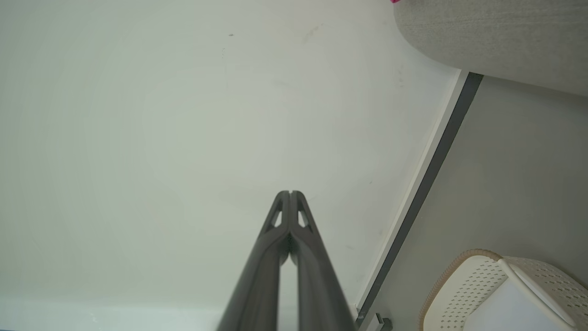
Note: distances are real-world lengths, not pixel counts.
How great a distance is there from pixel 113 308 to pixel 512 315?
1.306 metres

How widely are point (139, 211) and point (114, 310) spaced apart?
60.0 centimetres

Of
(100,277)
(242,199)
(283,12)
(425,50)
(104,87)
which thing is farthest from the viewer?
(100,277)

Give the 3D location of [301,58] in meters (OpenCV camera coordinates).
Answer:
(0.017, -0.270, 0.482)

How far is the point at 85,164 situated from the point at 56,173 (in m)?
0.097

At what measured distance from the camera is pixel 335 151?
0.605m

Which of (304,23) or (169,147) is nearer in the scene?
(304,23)

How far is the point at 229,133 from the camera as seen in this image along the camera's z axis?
0.560 m

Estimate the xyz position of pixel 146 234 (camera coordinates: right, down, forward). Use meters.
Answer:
(-0.472, 0.166, 0.716)

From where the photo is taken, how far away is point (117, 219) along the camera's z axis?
2.222 ft

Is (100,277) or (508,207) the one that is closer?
(508,207)

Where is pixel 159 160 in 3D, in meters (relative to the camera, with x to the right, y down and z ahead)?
(-0.352, -0.060, 0.586)

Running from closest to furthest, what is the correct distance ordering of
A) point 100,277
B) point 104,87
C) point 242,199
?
1. point 104,87
2. point 242,199
3. point 100,277

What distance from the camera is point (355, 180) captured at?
66.0cm

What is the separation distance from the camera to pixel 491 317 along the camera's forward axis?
1.352 ft

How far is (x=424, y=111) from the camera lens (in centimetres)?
56.2

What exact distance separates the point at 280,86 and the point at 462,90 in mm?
442

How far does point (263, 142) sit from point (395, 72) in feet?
1.152

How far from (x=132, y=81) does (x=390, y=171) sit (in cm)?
68.6

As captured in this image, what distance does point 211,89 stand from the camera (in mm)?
505

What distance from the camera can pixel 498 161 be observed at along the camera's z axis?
48.0 cm

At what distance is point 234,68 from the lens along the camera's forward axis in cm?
48.5
